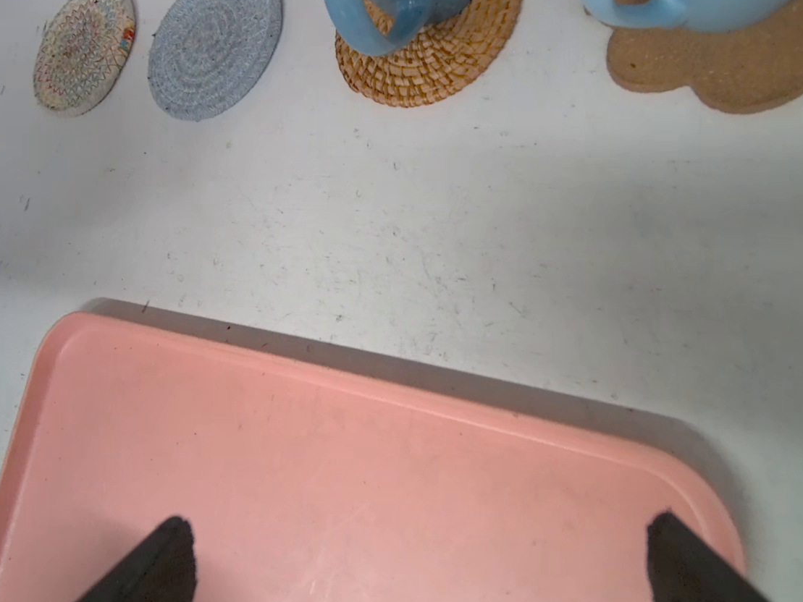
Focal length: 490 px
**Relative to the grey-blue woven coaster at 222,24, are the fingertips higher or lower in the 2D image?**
lower

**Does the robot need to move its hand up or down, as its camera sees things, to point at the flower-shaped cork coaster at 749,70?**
up

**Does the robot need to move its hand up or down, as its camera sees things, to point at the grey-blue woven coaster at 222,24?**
up

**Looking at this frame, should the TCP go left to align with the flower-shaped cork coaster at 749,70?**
no

